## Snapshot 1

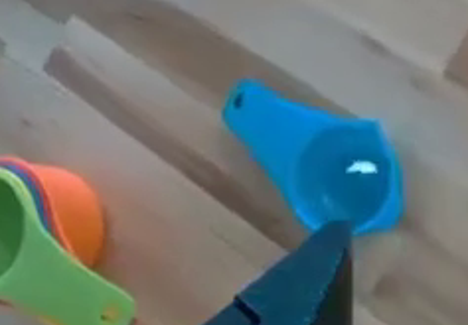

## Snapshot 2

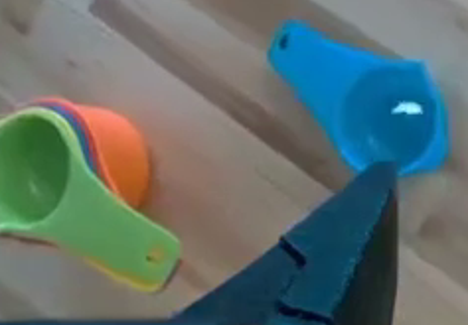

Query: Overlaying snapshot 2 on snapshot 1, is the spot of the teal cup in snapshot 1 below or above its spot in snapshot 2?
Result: Below
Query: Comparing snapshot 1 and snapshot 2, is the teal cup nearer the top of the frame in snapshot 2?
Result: Yes
